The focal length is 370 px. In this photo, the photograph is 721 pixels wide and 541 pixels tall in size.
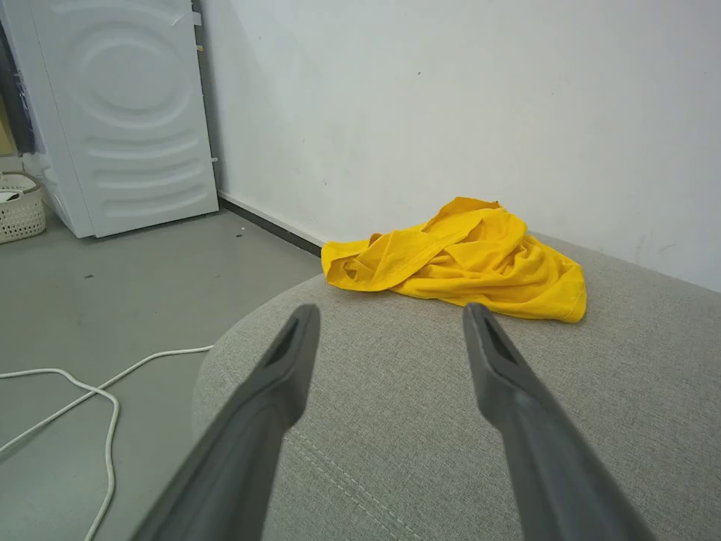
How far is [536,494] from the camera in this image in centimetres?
5.9

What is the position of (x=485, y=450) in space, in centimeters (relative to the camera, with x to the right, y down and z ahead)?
(8.2, 11.9, 24.1)

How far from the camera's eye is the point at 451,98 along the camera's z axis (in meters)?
0.757

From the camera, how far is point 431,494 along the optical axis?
228 mm

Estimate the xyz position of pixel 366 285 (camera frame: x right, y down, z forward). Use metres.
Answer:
(0.006, 0.016, 0.392)

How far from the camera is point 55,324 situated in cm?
96.4

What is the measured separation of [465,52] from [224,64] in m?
0.925

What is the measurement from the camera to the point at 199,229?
149.4 centimetres

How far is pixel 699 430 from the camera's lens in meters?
0.227

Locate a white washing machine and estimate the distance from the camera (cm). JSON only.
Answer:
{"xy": [125, 112], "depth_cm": 119.6}

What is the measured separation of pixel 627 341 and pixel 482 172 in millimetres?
531

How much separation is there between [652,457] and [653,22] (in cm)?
60.1

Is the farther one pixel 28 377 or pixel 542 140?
pixel 28 377

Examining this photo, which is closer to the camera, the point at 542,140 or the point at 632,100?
the point at 632,100

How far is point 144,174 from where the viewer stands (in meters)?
1.320

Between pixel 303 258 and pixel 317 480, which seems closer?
pixel 317 480

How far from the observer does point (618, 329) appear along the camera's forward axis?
32.0 centimetres

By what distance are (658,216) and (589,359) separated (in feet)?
1.431
